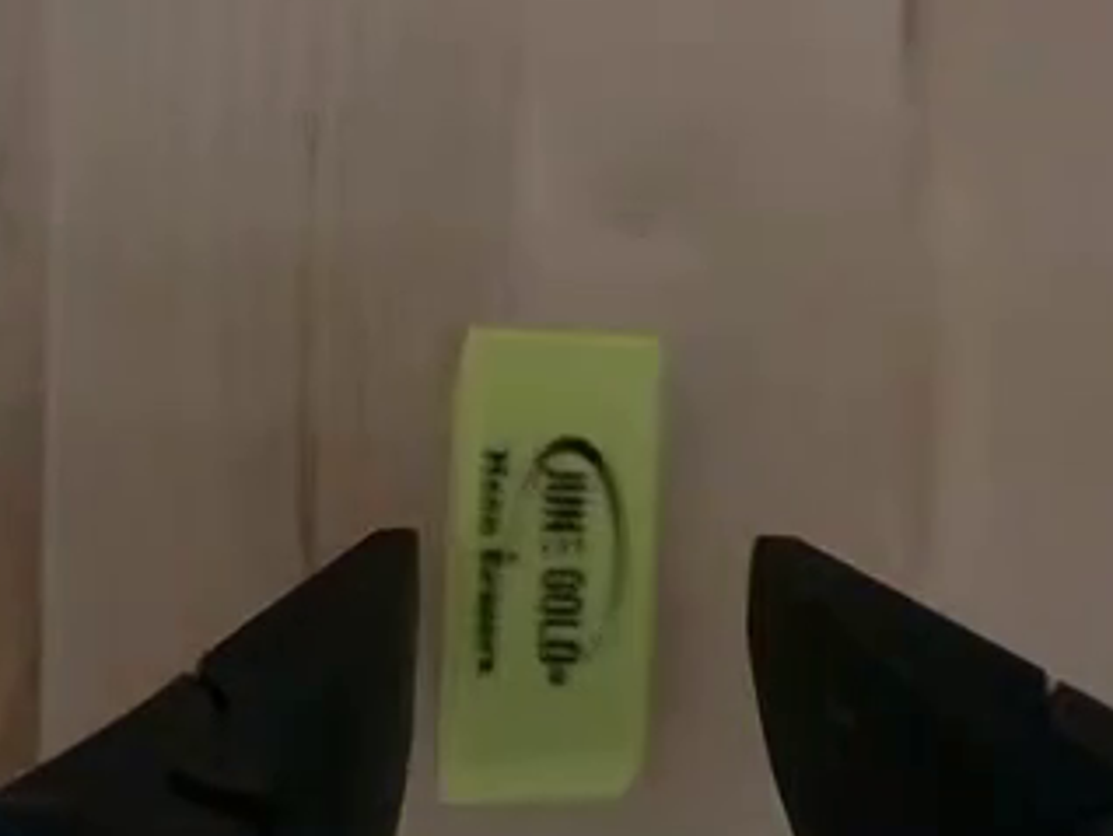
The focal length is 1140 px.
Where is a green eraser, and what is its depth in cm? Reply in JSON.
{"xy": [554, 431], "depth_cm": 12.1}
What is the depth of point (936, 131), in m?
0.137
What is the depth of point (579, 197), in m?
0.126
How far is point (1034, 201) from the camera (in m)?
0.141
